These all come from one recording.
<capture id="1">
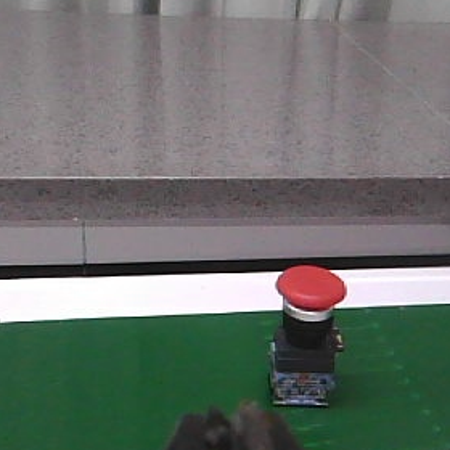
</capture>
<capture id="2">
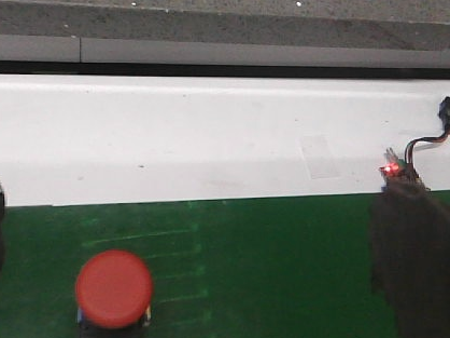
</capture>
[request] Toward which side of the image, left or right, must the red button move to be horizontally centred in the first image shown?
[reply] left
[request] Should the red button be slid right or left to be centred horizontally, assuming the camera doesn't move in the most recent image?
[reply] right
